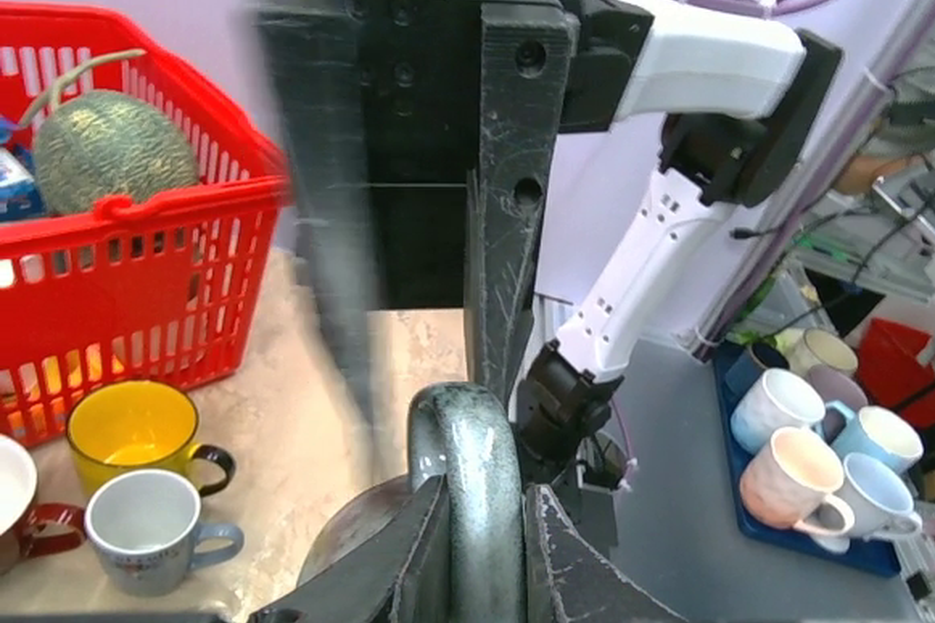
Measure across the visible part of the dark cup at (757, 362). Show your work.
True span ≈ 8.2 cm
Opposite edges: (724, 383), (776, 351)
Span in the image = √((776 − 724)² + (383 − 351)²) = 61 px
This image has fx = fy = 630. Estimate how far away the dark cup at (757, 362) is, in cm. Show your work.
Depth = focal length × true span / span in the image = 630 × 8.2 / 61 = 84.7 cm
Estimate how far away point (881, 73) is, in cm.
67.3
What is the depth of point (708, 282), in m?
0.89
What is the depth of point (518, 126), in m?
0.16
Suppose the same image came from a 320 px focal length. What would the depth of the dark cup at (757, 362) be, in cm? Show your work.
Depth = focal length × true span / span in the image = 320 × 8.2 / 61 = 43.0 cm
